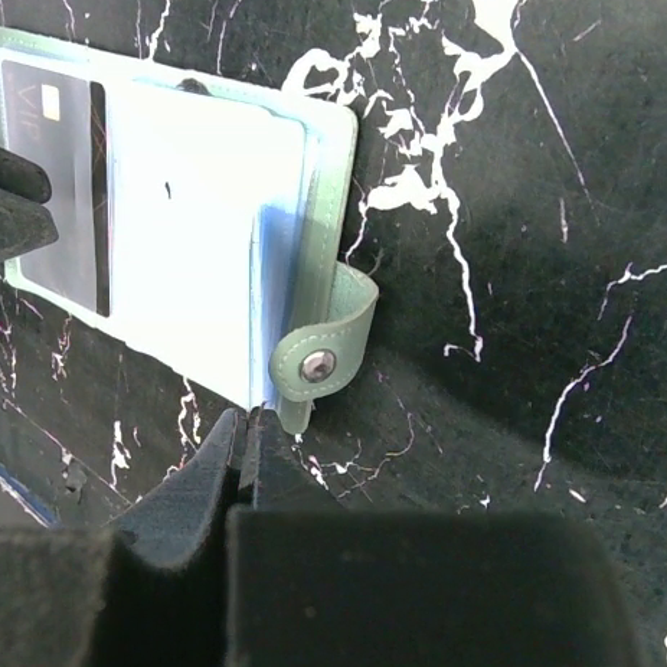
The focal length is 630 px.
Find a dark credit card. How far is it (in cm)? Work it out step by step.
Location: (52, 103)
Edges: (52, 72), (66, 298)
Apparent span = sqrt((66 - 52)^2 + (298 - 72)^2) = 226 px
Real span: about 8.4 cm
Distance from the camera = focal length * real span / apparent span = 630 * 8.4 / 226 = 23.4 cm
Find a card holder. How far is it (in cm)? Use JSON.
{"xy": [307, 342], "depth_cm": 14.2}
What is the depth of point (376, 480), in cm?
20.0
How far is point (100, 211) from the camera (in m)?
0.217
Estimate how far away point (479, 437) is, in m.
0.172
